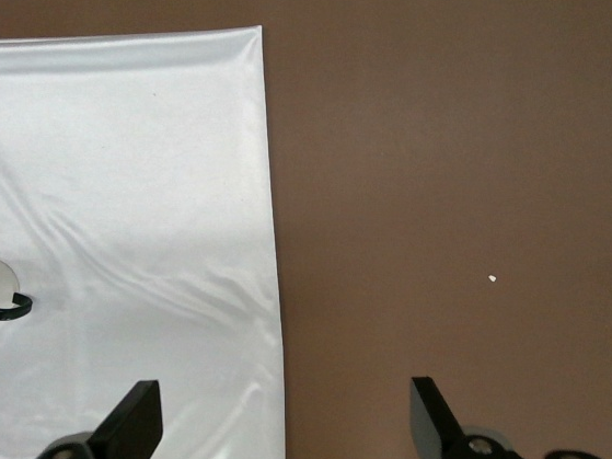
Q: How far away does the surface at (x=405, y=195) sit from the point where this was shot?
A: 57.6 cm.
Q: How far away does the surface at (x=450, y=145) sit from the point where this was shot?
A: 56.6 cm.
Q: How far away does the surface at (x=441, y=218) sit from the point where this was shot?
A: 57.8 cm.
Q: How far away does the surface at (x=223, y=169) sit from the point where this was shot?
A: 57.8 cm.
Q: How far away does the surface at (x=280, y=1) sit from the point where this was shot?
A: 55.1 cm.
